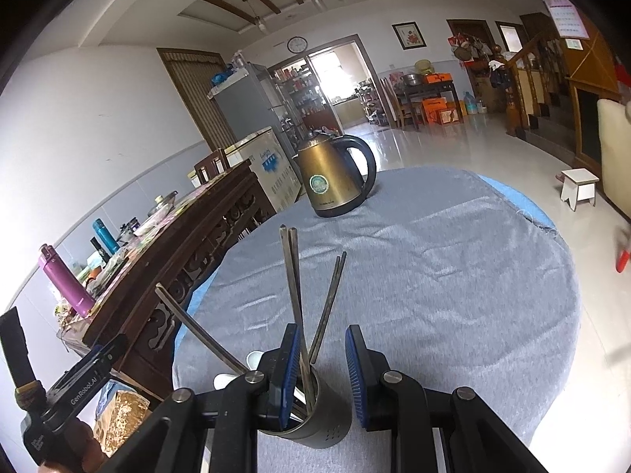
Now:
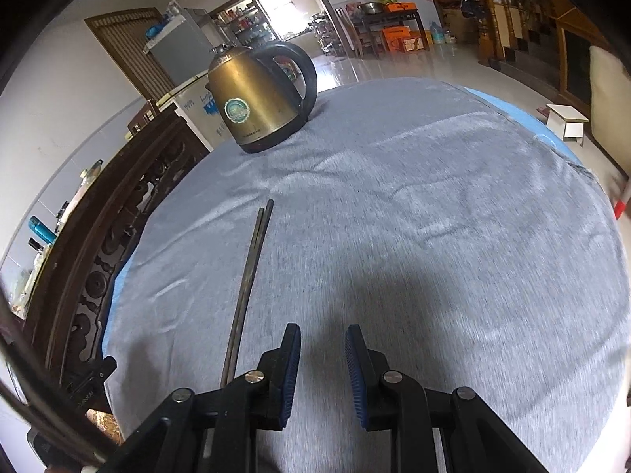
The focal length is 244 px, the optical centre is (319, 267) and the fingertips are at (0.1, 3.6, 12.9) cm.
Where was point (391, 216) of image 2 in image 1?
[420, 265]
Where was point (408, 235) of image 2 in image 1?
[429, 275]
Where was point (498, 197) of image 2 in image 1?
[483, 253]
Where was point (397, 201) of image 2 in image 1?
[424, 257]
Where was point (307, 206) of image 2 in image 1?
[369, 258]
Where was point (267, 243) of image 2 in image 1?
[343, 278]
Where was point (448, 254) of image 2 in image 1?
[450, 284]
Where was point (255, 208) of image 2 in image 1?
[333, 256]
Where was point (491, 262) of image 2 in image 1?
[474, 288]
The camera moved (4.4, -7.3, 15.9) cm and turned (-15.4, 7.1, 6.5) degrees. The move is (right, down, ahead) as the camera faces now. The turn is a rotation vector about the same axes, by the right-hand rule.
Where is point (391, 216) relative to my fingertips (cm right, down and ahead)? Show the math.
Match in image 1: (420, 265)
Lens distortion: too large to triangulate
Estimated depth ≈ 22.4 cm
Right of the camera ≈ 6.9 cm
Down from the camera ≈ -4.9 cm
From the fingertips = (right, down, depth) − fingertips = (6.9, -4.9, 22.4) − (0.1, 3.6, 12.9) = (6.8, -8.5, 9.5) cm
Is that point where the fingertips would close? no
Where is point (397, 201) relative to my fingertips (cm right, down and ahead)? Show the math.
Match in image 1: (424, 257)
Lens distortion: too large to triangulate
Estimated depth ≈ 23.1 cm
Right of the camera ≈ 7.8 cm
Down from the camera ≈ -6.6 cm
From the fingertips = (right, down, depth) − fingertips = (7.8, -6.6, 23.1) − (0.1, 3.6, 12.9) = (7.7, -10.2, 10.2) cm
Is that point where the fingertips would close? no
